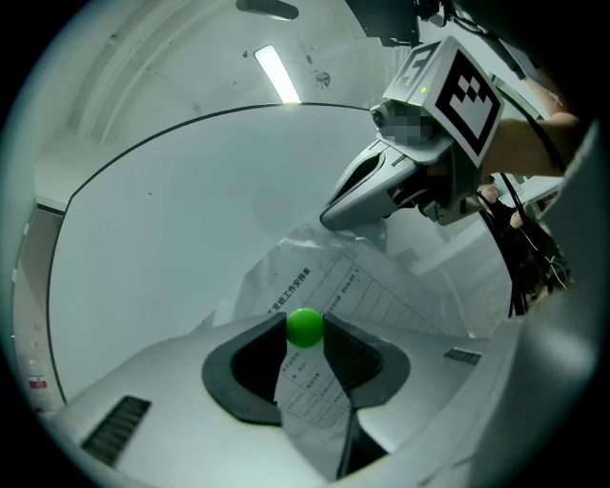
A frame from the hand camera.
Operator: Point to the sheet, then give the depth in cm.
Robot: (367,295), 13.7 centimeters
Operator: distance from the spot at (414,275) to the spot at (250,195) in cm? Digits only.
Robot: 23.1
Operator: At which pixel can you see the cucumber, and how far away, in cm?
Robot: Not in frame
